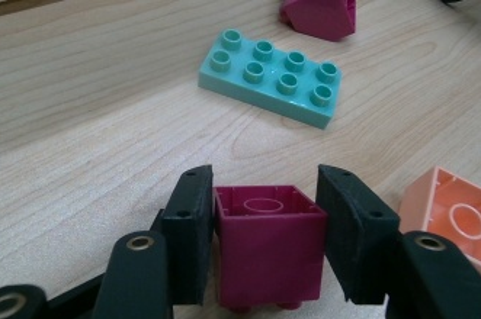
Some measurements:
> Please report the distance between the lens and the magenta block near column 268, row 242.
3.2 inches or so.
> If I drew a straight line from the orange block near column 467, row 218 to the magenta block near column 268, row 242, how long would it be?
Around 3.1 inches.
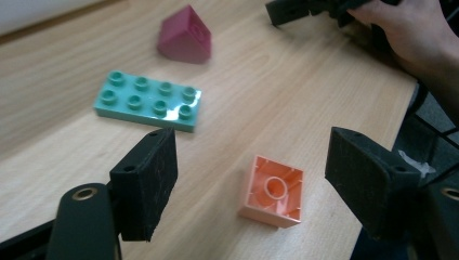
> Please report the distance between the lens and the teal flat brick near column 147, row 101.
6.1 inches or so.
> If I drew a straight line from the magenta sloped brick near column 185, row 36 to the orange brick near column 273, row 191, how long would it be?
Around 4.9 inches.
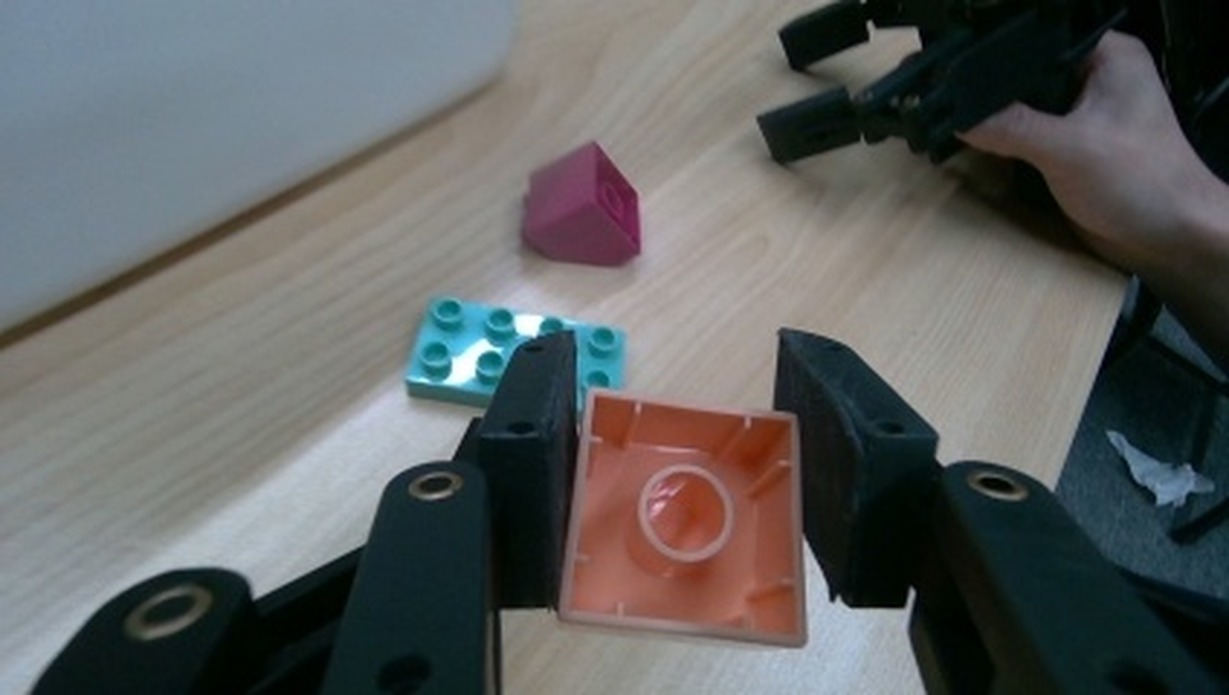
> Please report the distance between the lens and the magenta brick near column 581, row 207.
8.2 inches or so.
